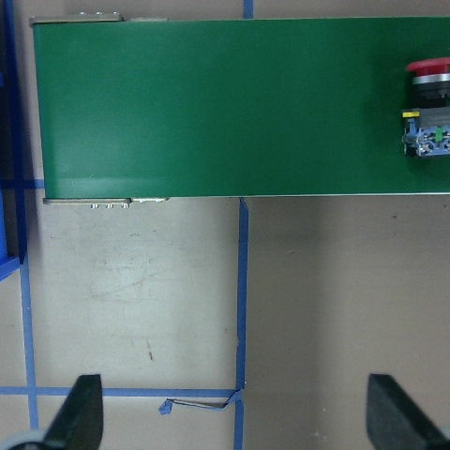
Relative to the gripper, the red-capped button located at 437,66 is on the right.
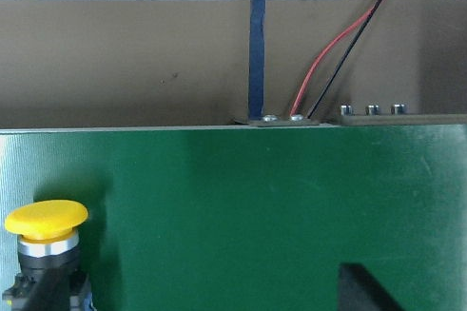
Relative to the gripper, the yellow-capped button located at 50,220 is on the left.
